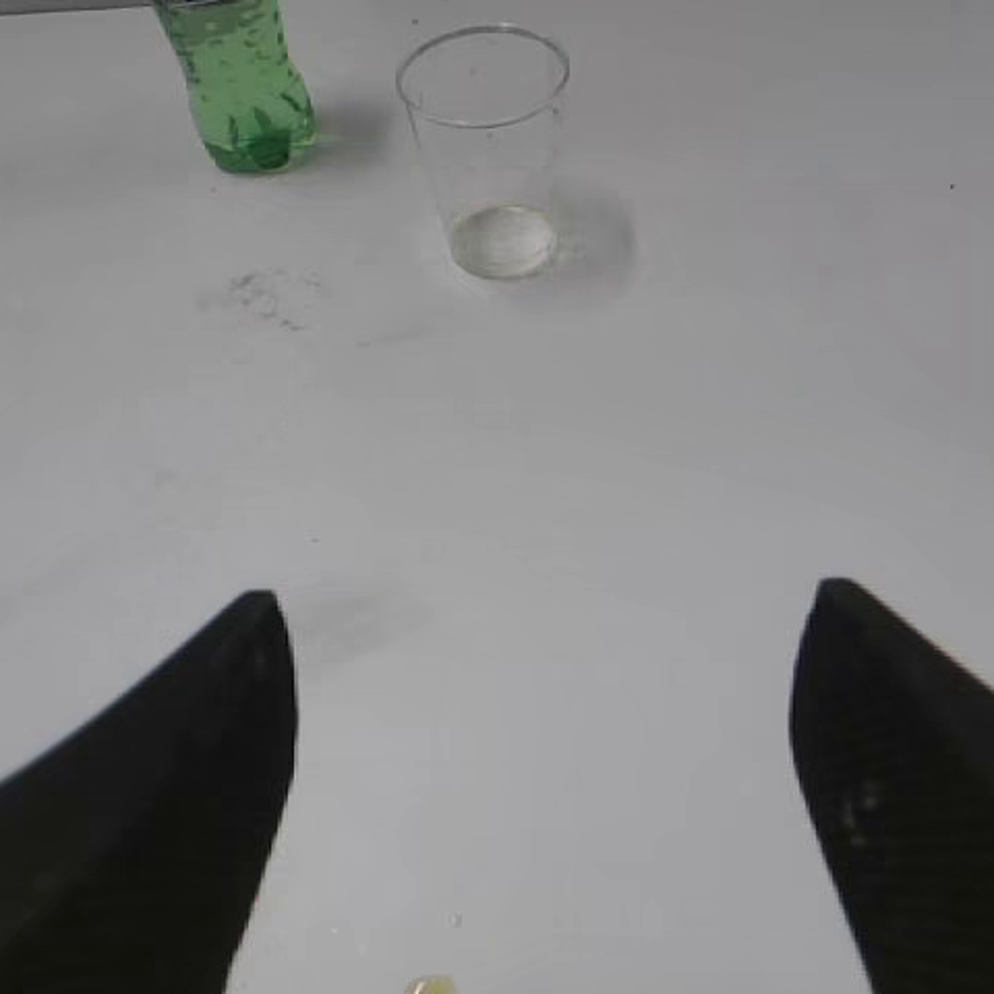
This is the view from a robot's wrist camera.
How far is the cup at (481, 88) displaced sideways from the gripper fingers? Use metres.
left 0.022
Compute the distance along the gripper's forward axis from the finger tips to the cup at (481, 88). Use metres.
0.393
